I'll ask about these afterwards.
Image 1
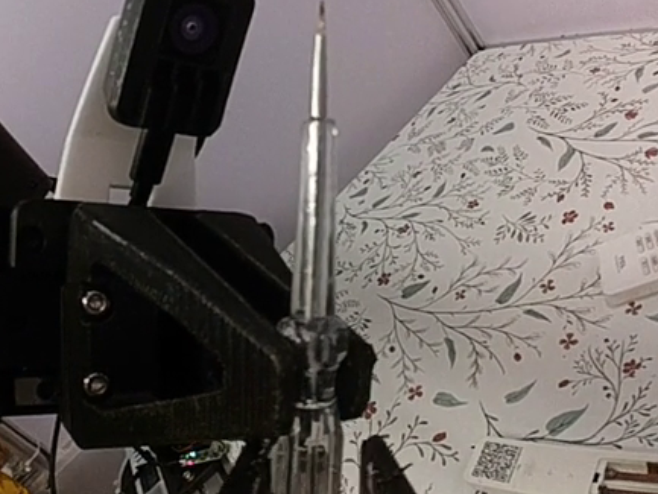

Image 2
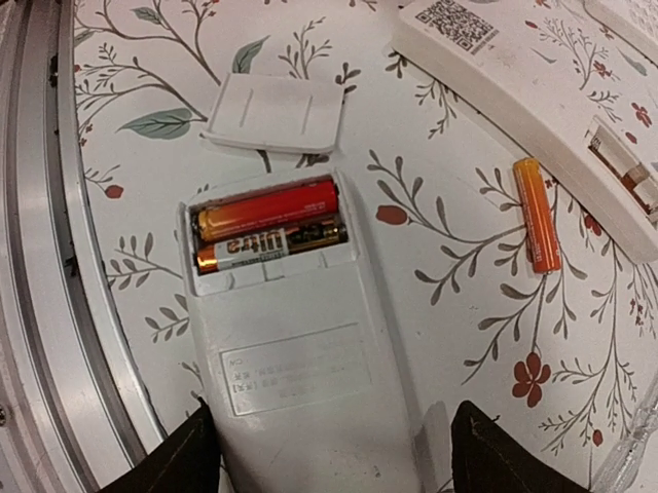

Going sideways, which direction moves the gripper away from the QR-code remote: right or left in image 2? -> left
